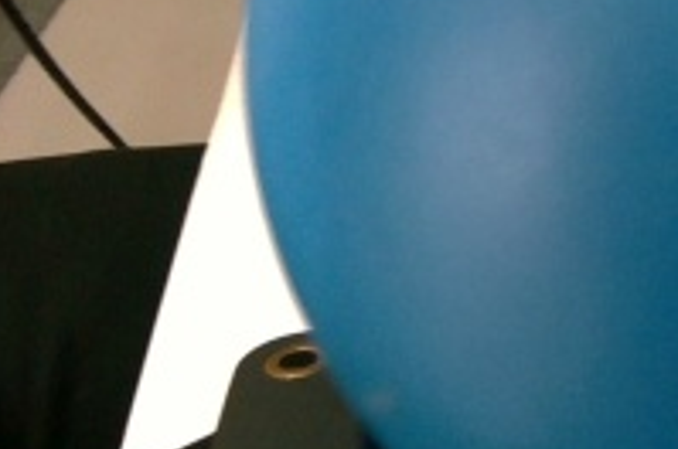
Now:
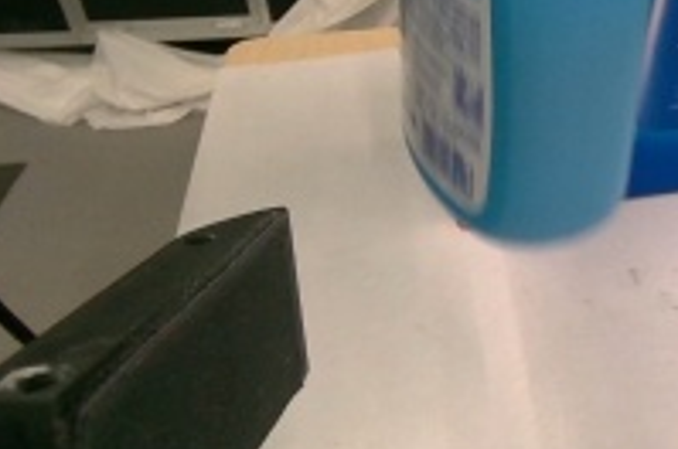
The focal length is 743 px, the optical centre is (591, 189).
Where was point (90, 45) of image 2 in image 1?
out of view
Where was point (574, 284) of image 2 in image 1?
hidden
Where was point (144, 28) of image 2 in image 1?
out of view
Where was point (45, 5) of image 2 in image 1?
out of view
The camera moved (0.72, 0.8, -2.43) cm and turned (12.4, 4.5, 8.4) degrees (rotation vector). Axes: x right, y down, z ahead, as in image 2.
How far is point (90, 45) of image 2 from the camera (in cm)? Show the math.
Match in image 1: out of view, so can't triangulate
Estimated depth ~ 192.1 cm
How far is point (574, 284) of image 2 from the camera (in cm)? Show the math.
Match in image 1: hidden, so can't triangulate
Estimated depth ~ 36.5 cm
